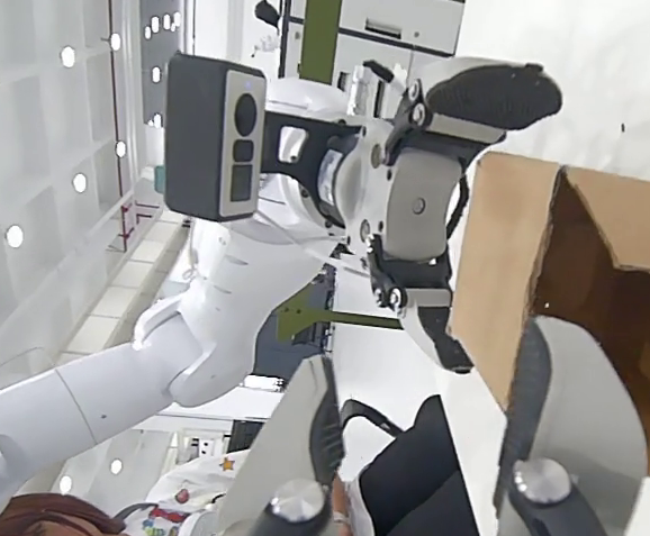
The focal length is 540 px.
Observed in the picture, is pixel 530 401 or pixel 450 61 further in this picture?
pixel 450 61

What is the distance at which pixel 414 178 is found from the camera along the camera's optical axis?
0.876 feet

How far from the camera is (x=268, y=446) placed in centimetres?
9.8

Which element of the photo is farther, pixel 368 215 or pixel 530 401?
pixel 368 215

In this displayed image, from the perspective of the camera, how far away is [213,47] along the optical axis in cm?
606.8

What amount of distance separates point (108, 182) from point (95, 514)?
6.478 metres

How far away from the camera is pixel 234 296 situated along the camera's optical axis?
19.72 inches

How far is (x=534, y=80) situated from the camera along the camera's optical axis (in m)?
0.207

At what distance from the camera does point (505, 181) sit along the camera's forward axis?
19.2 centimetres

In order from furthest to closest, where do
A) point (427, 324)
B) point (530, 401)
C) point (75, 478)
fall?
1. point (75, 478)
2. point (427, 324)
3. point (530, 401)

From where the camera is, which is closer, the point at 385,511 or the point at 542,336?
the point at 542,336

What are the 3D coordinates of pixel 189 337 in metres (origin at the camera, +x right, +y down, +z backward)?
(-0.138, 0.071, -0.585)

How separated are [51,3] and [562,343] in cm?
673.3

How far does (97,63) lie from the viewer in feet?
21.277

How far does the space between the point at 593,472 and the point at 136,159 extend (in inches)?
289.53

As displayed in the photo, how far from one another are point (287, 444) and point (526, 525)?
0.046 m

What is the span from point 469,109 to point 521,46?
0.212 m

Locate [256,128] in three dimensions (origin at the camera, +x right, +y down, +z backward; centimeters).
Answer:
(-2.9, -6.2, -26.1)

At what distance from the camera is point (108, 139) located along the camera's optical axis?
6.758 meters

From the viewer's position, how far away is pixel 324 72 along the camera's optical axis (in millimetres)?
879

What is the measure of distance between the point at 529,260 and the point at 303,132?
0.638ft

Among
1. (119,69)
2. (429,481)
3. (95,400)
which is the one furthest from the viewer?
(119,69)

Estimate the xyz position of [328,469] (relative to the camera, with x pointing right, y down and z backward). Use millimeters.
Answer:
(0, 37, -97)
